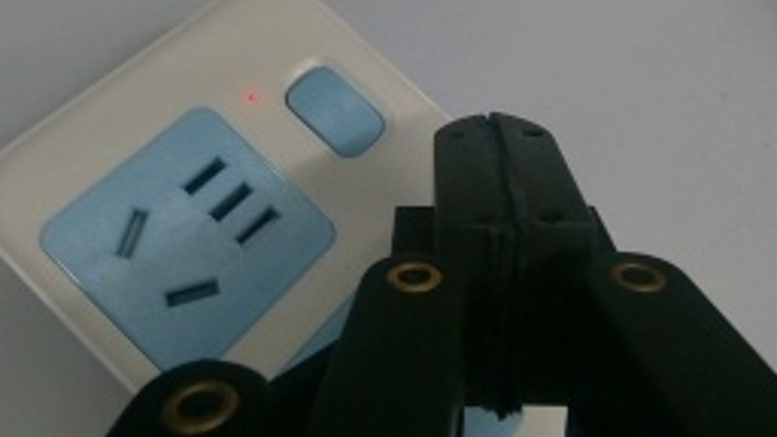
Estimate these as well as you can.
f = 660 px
### Looking at the blue button, how wide is it?
about 1.2 cm

### real length of the blue button?
about 1.9 cm

### How far into the scene is the blue button, counting from the camera?
about 12.0 cm

